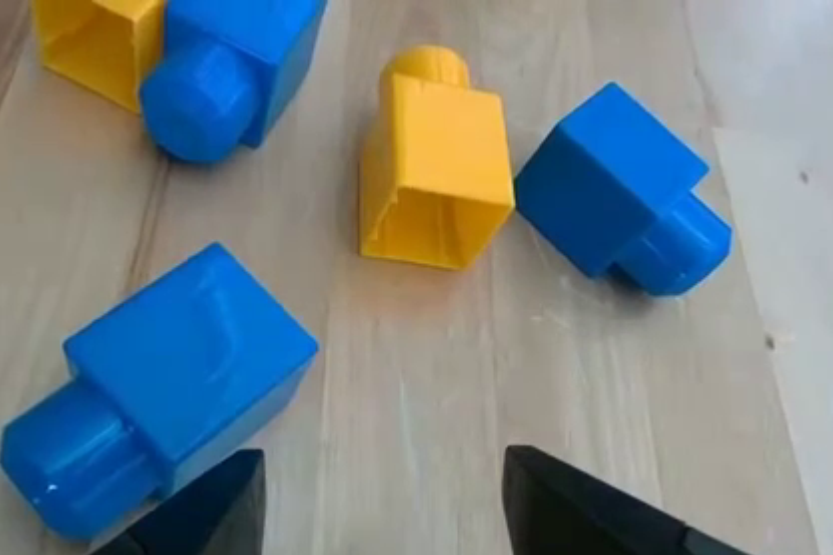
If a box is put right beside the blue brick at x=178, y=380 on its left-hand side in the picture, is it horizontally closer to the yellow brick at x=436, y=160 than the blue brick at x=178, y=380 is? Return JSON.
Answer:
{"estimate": "no"}
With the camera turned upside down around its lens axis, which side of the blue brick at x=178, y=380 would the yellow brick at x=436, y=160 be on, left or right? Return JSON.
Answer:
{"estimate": "left"}
